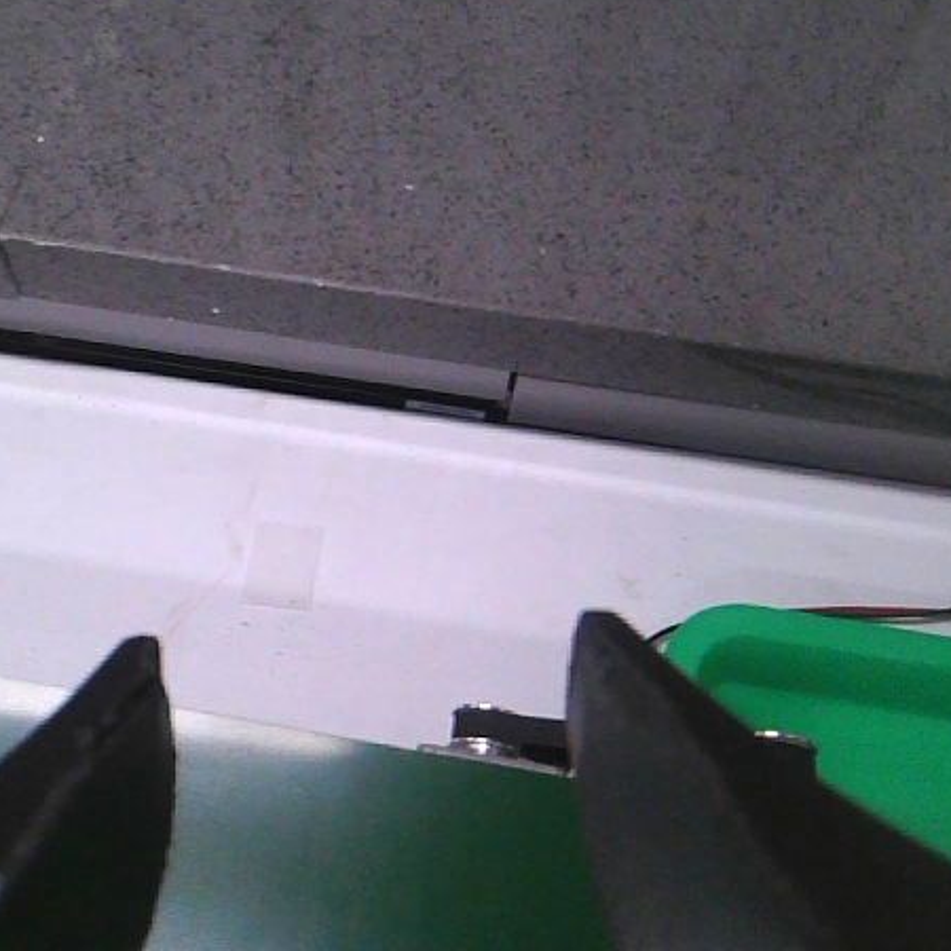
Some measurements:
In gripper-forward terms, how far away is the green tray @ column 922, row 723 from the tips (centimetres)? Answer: 25.1 cm
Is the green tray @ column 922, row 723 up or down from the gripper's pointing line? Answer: Down
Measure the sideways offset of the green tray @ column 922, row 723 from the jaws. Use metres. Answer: Right 0.218 m
